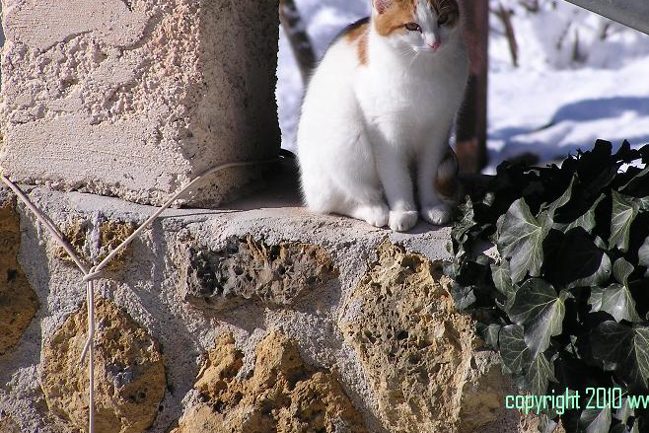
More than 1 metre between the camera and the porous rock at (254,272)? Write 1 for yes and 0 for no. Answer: 1
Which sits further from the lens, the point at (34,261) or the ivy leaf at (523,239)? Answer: The point at (34,261).
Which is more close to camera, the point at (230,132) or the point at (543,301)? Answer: The point at (543,301).
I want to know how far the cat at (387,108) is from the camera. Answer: 1.74 metres.
